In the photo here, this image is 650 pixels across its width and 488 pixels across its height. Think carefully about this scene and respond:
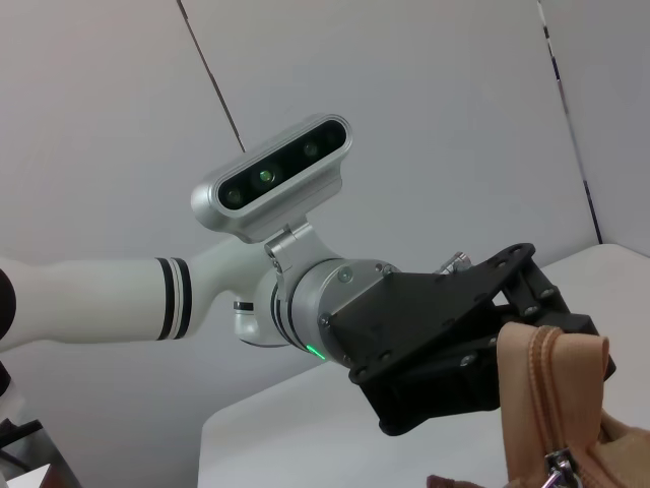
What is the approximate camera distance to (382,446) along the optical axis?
0.628 m

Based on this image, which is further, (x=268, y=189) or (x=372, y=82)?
(x=372, y=82)

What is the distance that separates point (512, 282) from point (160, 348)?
662 millimetres

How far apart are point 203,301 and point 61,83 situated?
1.353 feet

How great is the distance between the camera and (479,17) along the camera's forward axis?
2.521ft

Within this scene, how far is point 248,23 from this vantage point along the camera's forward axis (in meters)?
0.726

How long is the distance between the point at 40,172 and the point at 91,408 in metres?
0.320

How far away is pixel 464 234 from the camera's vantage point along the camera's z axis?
0.849m

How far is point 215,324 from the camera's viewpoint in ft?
2.708

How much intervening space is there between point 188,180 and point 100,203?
109 millimetres

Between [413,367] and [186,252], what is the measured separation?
0.586 metres

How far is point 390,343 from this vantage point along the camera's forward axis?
25.5 centimetres

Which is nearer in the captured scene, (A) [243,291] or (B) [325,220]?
(A) [243,291]

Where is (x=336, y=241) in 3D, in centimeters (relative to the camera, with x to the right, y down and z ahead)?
(0.7, -0.5, 82.2)

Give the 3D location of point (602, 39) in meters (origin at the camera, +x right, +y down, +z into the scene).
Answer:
(0.305, -0.231, 0.699)

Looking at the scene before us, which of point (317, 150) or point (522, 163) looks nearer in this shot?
point (317, 150)

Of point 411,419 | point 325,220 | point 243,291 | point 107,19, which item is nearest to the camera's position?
point 411,419

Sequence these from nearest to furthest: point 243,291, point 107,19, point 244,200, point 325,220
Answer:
point 244,200, point 243,291, point 107,19, point 325,220

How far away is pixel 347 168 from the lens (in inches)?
31.31

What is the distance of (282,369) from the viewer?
0.858m

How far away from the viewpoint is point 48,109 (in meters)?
0.715

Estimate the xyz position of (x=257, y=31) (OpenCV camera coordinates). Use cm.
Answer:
(-8.8, -25.2, 73.0)

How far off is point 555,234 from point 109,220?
597 mm
